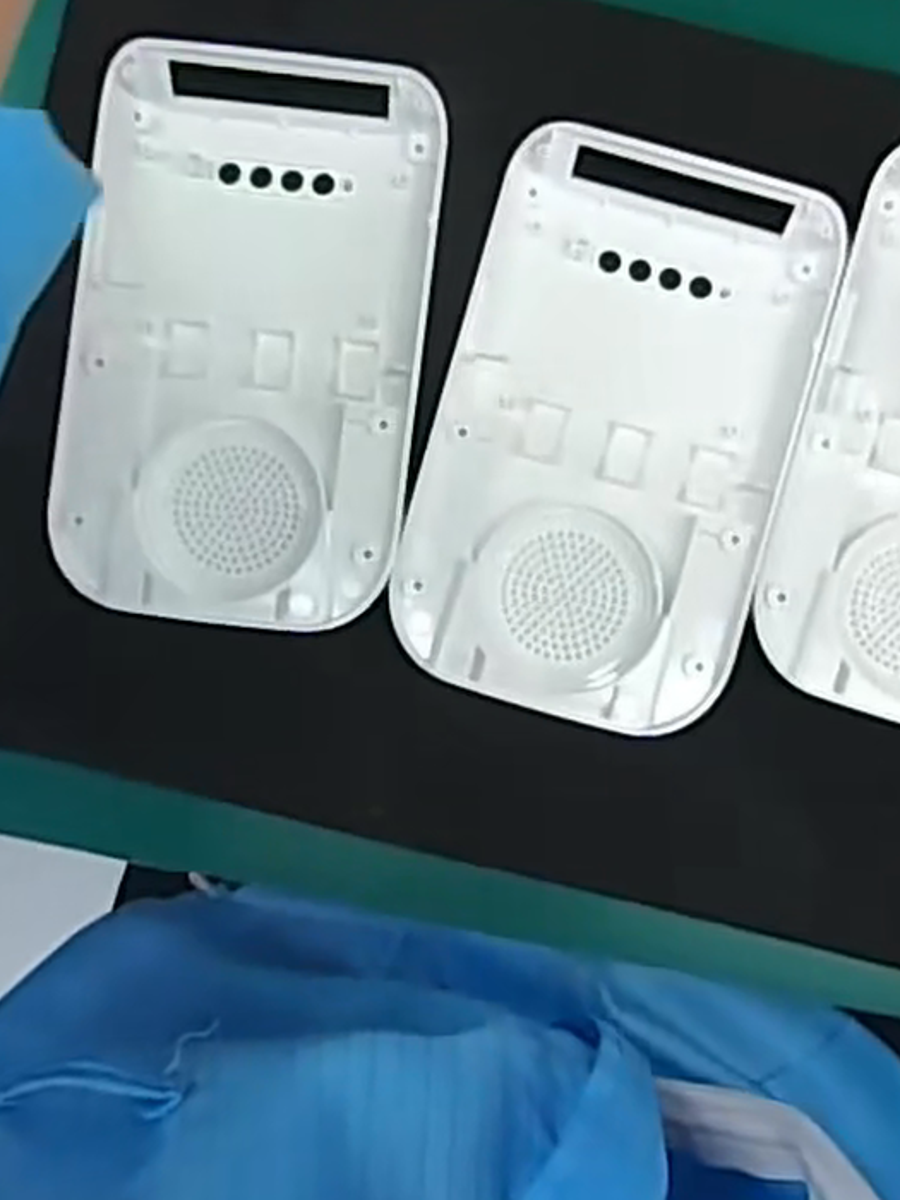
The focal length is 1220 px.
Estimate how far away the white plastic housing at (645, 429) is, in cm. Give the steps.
Opposite edges: (692, 154), (537, 711)
Physical span ≈ 16.1 cm
Span in the image = √((692 − 537)² + (711 − 154)²) = 578 px
Distance = focal length × physical span ÷ span in the image = 1220 × 16.1 ÷ 578 = 34.0 cm
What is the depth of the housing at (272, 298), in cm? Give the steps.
Opposite edges: (280, 51), (209, 623)
Physical span ≈ 16.0 cm
Span in the image = √((280 − 209)² + (623 − 51)²) = 576 px
Distance = focal length × physical span ÷ span in the image = 1220 × 16.0 ÷ 576 = 33.9 cm
